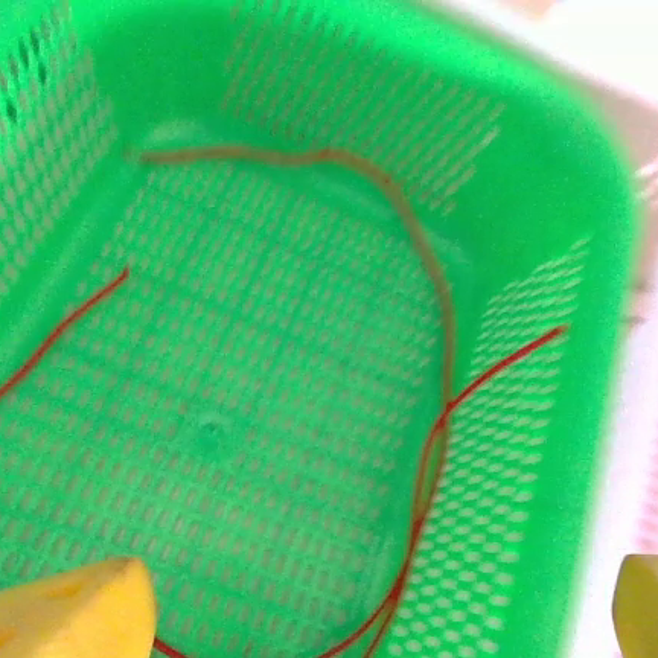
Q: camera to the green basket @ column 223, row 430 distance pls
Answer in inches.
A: 10.6 inches
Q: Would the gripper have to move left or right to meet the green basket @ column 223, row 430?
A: left
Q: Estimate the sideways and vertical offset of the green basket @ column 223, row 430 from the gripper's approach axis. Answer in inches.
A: 2.8 inches to the left, 2.8 inches down
